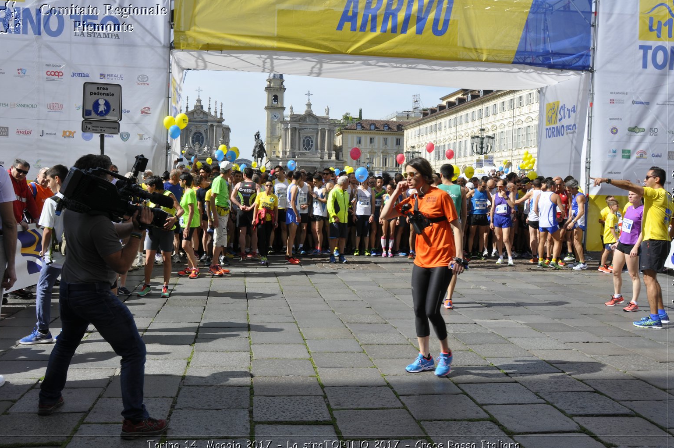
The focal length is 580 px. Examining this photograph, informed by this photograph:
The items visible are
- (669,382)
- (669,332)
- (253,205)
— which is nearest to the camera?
(669,382)

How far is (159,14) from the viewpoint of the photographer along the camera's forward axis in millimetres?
11583

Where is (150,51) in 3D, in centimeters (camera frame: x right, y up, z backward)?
(-372, 344, -1159)

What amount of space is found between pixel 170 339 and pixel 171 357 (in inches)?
25.2

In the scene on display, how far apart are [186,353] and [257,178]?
7916 millimetres

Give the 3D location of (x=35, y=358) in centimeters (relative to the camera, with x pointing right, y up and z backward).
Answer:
(-270, -121, -521)

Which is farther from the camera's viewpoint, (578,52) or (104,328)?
(578,52)

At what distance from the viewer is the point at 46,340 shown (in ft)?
18.9

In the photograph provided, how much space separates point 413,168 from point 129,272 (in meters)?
6.90

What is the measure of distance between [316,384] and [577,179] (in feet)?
36.9

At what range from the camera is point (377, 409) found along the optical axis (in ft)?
13.4

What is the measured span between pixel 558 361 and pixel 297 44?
8695 millimetres

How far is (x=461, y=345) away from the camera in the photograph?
5.98 metres

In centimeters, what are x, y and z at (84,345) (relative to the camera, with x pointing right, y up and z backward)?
(-244, -118, -563)

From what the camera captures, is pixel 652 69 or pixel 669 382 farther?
pixel 652 69

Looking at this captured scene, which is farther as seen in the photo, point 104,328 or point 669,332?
point 669,332

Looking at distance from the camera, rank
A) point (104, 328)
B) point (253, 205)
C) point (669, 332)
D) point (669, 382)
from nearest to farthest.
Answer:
point (104, 328) → point (669, 382) → point (669, 332) → point (253, 205)

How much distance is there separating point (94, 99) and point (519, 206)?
1058 cm

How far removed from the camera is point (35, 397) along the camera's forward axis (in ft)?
13.8

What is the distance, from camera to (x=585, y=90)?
1333 centimetres

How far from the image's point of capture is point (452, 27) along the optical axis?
12.5 m

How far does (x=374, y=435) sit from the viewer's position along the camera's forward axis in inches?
144

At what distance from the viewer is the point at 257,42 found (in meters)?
11.9
